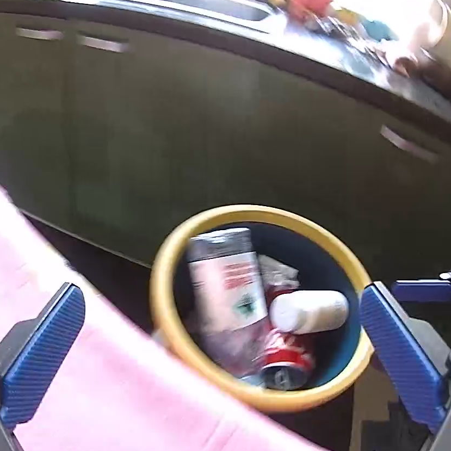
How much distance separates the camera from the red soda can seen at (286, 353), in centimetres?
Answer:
29.8 centimetres
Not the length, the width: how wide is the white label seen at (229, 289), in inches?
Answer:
2.5 inches
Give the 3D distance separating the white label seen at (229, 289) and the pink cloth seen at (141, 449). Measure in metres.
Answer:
0.165 metres
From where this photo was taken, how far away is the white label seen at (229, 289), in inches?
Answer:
11.3 inches
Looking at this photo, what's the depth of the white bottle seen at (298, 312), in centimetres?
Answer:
30.6 centimetres
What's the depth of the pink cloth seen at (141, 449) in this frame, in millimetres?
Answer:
140 millimetres
